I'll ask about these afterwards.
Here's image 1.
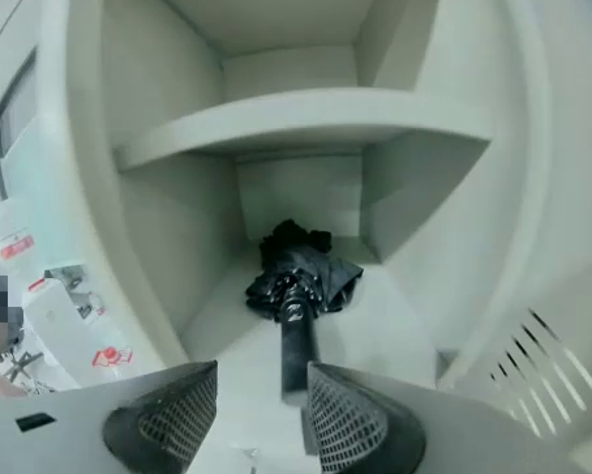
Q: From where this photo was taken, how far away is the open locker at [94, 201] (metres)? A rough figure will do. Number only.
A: 0.08
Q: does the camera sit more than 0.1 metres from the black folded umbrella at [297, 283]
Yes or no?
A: Yes
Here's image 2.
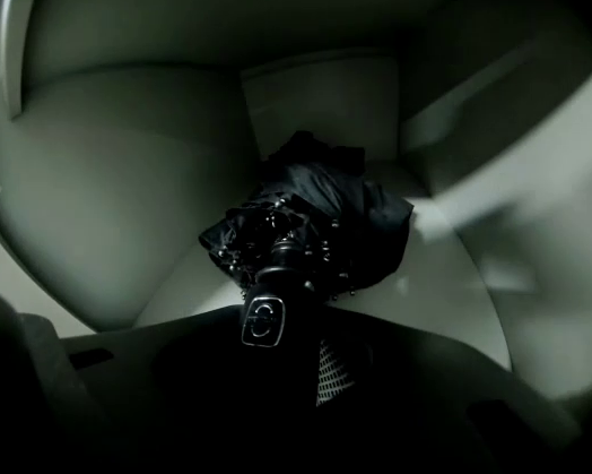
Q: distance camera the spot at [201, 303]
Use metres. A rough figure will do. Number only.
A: 0.12
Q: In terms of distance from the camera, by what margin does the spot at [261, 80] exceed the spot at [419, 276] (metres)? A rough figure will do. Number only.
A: 0.12
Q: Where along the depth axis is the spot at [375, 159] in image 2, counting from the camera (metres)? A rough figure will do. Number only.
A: 0.31
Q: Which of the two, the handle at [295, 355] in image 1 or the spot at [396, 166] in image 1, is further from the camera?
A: spot at [396, 166] in image 1
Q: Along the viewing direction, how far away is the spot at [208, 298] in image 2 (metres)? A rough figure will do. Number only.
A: 0.13
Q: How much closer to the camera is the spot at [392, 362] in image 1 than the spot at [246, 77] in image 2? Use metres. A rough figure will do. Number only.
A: 0.08
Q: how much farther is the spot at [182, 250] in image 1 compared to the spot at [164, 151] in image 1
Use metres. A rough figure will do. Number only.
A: 0.09
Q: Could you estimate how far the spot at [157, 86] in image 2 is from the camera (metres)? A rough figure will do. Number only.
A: 0.10
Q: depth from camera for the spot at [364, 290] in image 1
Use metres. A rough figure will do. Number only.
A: 0.27
